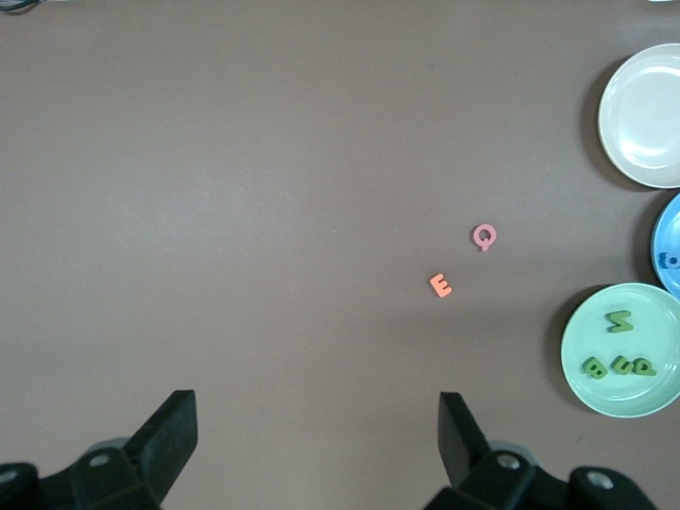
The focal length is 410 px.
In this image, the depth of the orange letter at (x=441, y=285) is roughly 0.60 metres.
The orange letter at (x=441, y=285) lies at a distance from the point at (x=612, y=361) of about 0.29 metres.
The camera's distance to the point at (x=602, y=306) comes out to 0.61 metres.
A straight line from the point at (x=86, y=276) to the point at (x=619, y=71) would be 0.82 metres long.
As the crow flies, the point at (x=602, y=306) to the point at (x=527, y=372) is 0.15 metres.
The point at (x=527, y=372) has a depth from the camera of 0.62 metres.
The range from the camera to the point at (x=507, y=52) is 0.59 metres.
